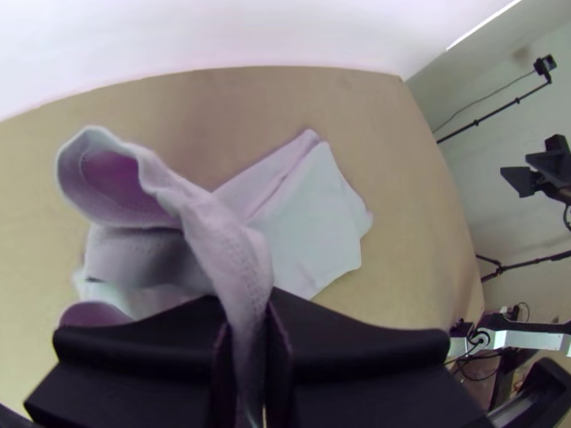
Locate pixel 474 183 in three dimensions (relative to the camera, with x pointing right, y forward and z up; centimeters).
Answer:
(130.4, 154.0, 20.8)

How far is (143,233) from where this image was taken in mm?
101

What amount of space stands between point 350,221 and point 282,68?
29.4cm

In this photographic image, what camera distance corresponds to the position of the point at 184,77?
1.131 feet

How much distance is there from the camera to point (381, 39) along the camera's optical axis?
1.683 ft

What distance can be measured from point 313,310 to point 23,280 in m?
0.310

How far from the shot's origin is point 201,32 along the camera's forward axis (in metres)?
0.300

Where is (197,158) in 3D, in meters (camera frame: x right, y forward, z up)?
(-0.109, 0.327, 0.071)

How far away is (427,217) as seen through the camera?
22.20 inches

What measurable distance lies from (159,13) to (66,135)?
18.7cm

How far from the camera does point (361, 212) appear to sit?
430mm

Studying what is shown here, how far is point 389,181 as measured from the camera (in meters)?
0.515

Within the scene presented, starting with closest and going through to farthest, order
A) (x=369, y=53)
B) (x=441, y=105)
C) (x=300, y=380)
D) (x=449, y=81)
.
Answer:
(x=300, y=380), (x=369, y=53), (x=449, y=81), (x=441, y=105)

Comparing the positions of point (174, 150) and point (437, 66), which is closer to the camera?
point (174, 150)

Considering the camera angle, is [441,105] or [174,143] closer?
[174,143]

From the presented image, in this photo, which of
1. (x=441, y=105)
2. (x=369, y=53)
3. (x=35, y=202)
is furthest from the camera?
(x=441, y=105)

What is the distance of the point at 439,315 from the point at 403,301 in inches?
6.37

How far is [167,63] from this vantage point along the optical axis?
32.1 centimetres

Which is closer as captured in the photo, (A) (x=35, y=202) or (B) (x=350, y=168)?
(A) (x=35, y=202)

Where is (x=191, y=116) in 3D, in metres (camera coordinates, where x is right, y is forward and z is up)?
(-0.123, 0.336, 0.133)

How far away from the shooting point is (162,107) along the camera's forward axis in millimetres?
317

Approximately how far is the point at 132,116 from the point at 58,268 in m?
0.207

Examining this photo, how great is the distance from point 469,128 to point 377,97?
1.191 m
